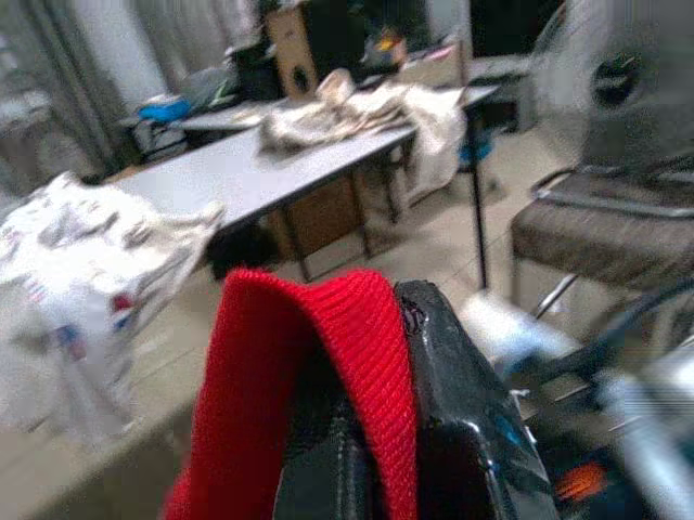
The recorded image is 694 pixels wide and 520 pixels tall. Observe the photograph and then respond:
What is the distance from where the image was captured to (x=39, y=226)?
669mm

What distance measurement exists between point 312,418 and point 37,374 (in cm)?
68.3

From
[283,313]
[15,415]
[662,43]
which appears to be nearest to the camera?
[283,313]

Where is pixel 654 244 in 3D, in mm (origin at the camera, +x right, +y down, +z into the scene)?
(605, -33, 877)

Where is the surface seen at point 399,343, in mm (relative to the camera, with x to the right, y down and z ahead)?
(7, 12, 63)

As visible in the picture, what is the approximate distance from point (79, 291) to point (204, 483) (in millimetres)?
630

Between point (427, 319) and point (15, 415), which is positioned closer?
point (427, 319)

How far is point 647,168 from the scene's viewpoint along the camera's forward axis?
1.047m

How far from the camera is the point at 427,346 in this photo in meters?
0.064

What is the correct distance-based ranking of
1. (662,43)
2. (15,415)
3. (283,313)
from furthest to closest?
(662,43) > (15,415) > (283,313)

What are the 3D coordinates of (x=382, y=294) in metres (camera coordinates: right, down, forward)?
(0.005, 0.005, 0.067)

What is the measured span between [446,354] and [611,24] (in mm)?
1133

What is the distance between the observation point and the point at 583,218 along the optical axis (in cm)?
99.2

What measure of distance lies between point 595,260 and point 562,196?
0.629ft

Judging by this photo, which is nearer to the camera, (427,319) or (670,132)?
(427,319)

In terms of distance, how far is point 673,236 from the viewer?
2.871 feet

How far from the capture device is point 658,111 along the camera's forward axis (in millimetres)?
949

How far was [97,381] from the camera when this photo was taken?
2.041ft

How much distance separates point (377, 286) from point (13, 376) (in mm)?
683

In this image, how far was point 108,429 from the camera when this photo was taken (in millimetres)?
646

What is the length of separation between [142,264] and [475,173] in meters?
0.892

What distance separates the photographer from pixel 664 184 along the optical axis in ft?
3.397

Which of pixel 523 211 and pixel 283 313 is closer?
pixel 283 313
